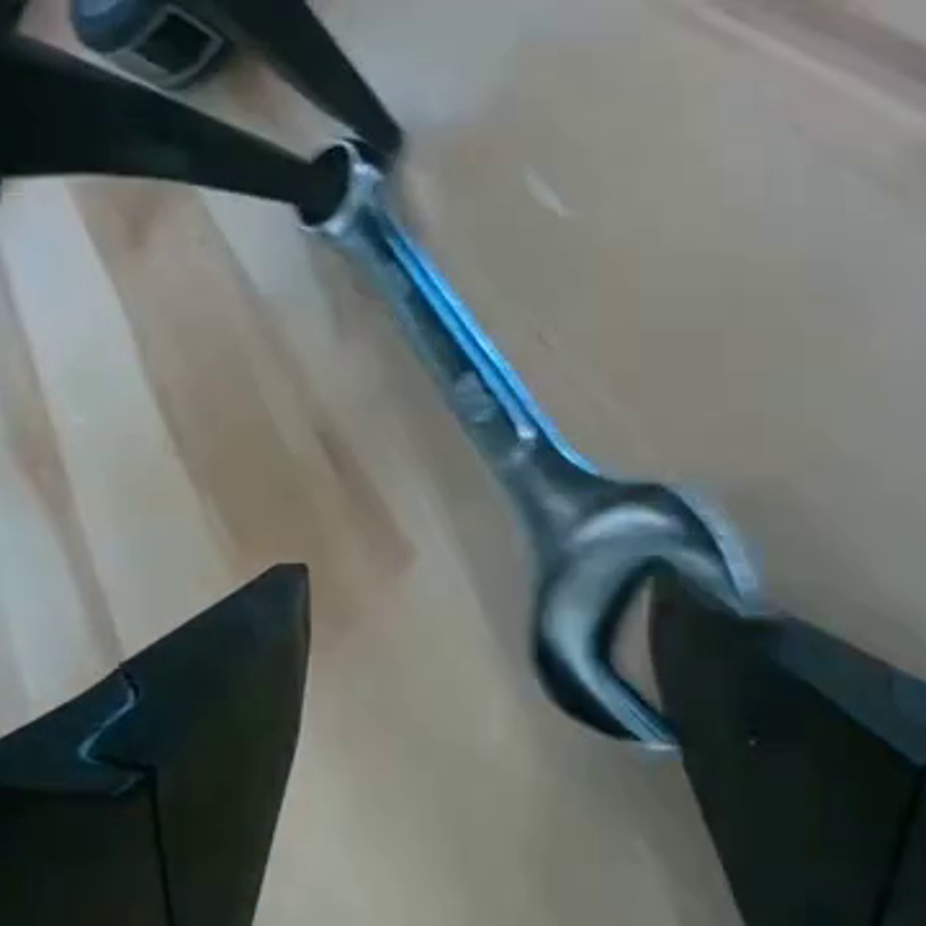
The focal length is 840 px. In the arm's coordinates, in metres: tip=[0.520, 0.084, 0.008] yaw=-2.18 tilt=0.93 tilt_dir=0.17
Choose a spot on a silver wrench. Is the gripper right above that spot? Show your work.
Silver wrench: pixel (616, 528)
Spot straight below the gripper: (575, 604)
Error right in the image: about 0.008 m
Error up in the image: about 0.010 m
Image right, in the arm's axes = (cos(yaw), sin(yaw)) = (cos(-2.18), sin(-2.18)) = (-0.572, -0.820)
Image up, in the arm's axes = (-sin(yaw), cos(yaw)) = (0.820, -0.572)
Move = error right * image right + error up * image up = 0.008 * (-0.572, -0.820) + 0.010 * (0.820, -0.572) = (0.004, -0.012) m
New position = tip + move = (0.520, 0.084) + (0.004, -0.012) = (0.524, 0.072) m
Length of the move = sqrt(0.004^2 + (-0.012)^2) = 0.013 m
Lined up (within 0.02 m)? 0.013 < 0.02, so yes
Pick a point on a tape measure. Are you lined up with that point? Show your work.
Tape measure: pixel (163, 47)
Spot straight below the gripper: (575, 604)
Error right in the image: about -0.104 m
Error up in the image: about 0.144 m
Image right, in the arm's axes = (cos(yaw), sin(yaw)) = (cos(-2.18), sin(-2.18)) = (-0.572, -0.820)
Image up, in the arm's axes = (-sin(yaw), cos(yaw)) = (0.820, -0.572)
Move = error right * image right + error up * image up = -0.104 * (-0.572, -0.820) + 0.144 * (0.820, -0.572) = (0.178, 0.003) m
New position = tip + move = (0.520, 0.084) + (0.178, 0.003) = (0.698, 0.087) m
Length of the move = sqrt(0.178^2 + 0.003^2) = 0.178 m
Lined up (within 0.02 m)? 0.178 >= 0.02, so no
